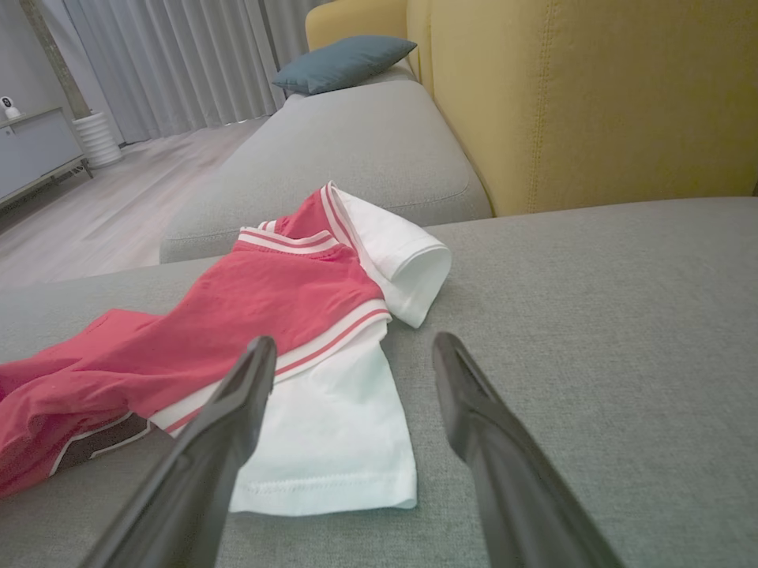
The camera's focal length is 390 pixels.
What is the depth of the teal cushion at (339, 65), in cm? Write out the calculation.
Actual size ≈ 53.0 cm
Endpoints: (282, 88), (406, 40)
Apparent size = √((406 - 282)² + (88 - 40)²) = 133 px
Depth = focal length × actual size / apparent size = 390 × 53.0 / 133 = 155.4 cm
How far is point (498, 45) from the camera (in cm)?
50.8
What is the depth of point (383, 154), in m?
0.69
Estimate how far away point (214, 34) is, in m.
3.16
